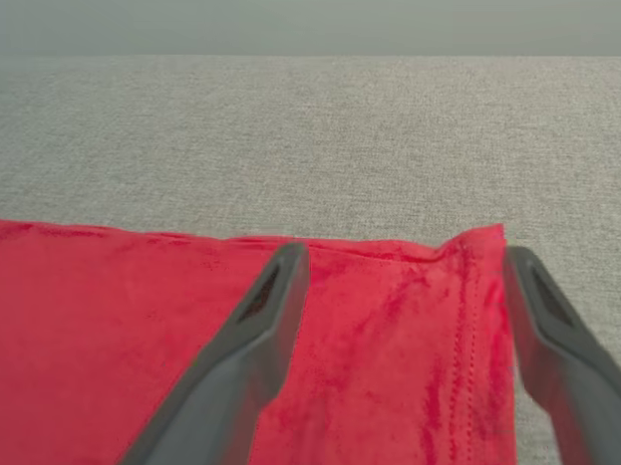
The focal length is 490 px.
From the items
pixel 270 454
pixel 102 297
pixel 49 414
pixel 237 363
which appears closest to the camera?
pixel 237 363

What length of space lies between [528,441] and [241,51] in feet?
1.762

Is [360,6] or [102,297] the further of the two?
[360,6]

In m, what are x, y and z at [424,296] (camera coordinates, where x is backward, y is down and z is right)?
(-0.161, 0.021, 0.038)

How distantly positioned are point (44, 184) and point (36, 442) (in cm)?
13.4

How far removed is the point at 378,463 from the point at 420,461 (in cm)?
1.2

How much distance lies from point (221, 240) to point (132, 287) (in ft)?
0.119

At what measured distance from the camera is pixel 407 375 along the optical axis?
148 millimetres

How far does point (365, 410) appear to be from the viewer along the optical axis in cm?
14.5

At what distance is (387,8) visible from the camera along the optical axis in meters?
0.488

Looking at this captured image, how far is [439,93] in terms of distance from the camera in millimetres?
272

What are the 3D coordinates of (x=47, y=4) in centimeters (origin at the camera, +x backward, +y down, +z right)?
(-61.2, -27.1, -30.9)

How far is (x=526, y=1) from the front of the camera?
440 mm

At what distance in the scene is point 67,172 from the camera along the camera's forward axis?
25.7 centimetres

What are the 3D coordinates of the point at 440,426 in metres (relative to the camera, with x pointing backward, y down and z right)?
(-0.138, 0.056, 0.037)

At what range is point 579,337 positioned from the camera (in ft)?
0.252

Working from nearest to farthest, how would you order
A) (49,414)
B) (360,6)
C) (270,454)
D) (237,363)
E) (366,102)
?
(237,363) → (270,454) → (49,414) → (366,102) → (360,6)

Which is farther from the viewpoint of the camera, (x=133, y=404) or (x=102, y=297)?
(x=102, y=297)

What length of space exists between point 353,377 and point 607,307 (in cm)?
9.1

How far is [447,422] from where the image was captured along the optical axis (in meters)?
0.138

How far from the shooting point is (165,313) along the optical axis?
18.4cm

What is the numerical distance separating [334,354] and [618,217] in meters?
0.129
